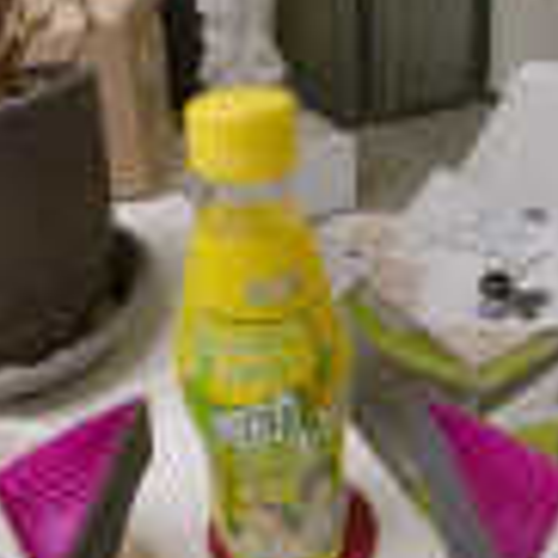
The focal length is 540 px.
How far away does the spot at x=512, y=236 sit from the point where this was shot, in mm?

1015 mm.

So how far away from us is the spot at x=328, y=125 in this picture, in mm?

2210 mm.

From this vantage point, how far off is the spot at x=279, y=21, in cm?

267.9 cm.

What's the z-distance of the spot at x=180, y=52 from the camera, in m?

2.316 m.

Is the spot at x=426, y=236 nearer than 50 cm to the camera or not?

No.

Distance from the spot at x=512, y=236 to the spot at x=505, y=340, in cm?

32.9 cm.

